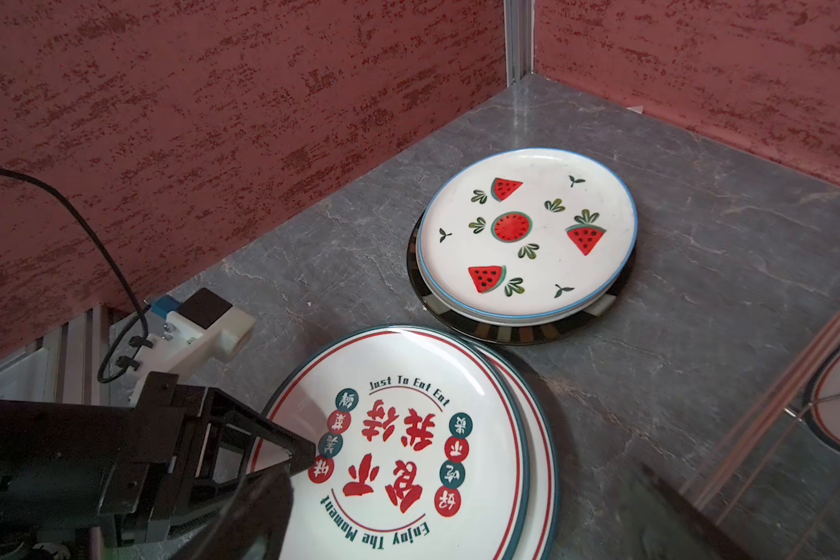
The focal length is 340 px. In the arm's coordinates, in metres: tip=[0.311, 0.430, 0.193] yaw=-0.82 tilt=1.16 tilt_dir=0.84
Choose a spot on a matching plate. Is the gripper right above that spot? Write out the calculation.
Matching plate: pixel (541, 471)
Spot straight below the gripper: (497, 546)
Gap right in the picture ≈ 0.031 m
Gap up in the picture ≈ 0.038 m
Picture right, in the arm's axes = (cos(yaw), sin(yaw)) = (cos(-0.82), sin(-0.82)) = (0.682, -0.731)
Picture up, in the arm's axes = (-sin(yaw), cos(yaw)) = (0.731, 0.682)
Move = gap right · picture right + gap up · picture up = 0.031 · (0.682, -0.731) + 0.038 · (0.731, 0.682) = (0.049, 0.003) m
Goal = tip + move = (0.311, 0.430) + (0.049, 0.003) = (0.360, 0.433) m
Distance to move = √(0.049² + 0.003²) = 0.049 m
Lined up (within 0.02 m)? 0.049 ≥ 0.02, so no
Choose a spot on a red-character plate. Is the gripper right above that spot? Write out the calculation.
Red-character plate: pixel (392, 458)
Spot straight below the gripper: (497, 546)
Gap right in the picture ≈ -0.075 m
Gap up in the picture ≈ 0.052 m
Picture right, in the arm's axes = (cos(yaw), sin(yaw)) = (cos(-0.82), sin(-0.82)) = (0.682, -0.731)
Picture up, in the arm's axes = (-sin(yaw), cos(yaw)) = (0.731, 0.682)
Move = gap right · picture right + gap up · picture up = -0.075 · (0.682, -0.731) + 0.052 · (0.731, 0.682) = (-0.013, 0.090) m
Goal = tip + move = (0.311, 0.430) + (-0.013, 0.090) = (0.298, 0.520) m
Distance to move = √((-0.013)² + 0.090²) = 0.091 m
Lined up (within 0.02 m)? 0.091 ≥ 0.02, so no
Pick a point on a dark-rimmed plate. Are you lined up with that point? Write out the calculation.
Dark-rimmed plate: pixel (519, 335)
Spot straight below the gripper: (497, 546)
Gap right in the picture ≈ 0.029 m
Gap up in the picture ≈ 0.136 m
Picture right, in the arm's axes = (cos(yaw), sin(yaw)) = (cos(-0.82), sin(-0.82)) = (0.682, -0.731)
Picture up, in the arm's axes = (-sin(yaw), cos(yaw)) = (0.731, 0.682)
Move = gap right · picture right + gap up · picture up = 0.029 · (0.682, -0.731) + 0.136 · (0.731, 0.682) = (0.119, 0.072) m
Goal = tip + move = (0.311, 0.430) + (0.119, 0.072) = (0.430, 0.502) m
Distance to move = √(0.119² + 0.072²) = 0.139 m
Lined up (within 0.02 m)? 0.139 ≥ 0.02, so no
